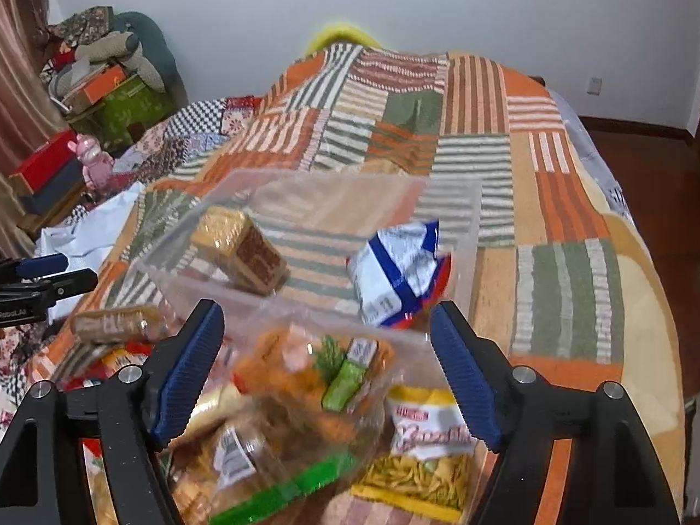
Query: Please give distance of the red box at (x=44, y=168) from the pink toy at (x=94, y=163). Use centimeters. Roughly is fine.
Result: 20 centimeters
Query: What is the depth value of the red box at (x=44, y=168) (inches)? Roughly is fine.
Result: 33 inches
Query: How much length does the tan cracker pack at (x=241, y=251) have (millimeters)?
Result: 94 millimeters
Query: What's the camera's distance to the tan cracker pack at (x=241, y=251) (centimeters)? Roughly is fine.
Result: 26 centimeters
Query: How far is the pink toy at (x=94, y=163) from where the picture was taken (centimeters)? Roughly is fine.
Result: 93 centimeters
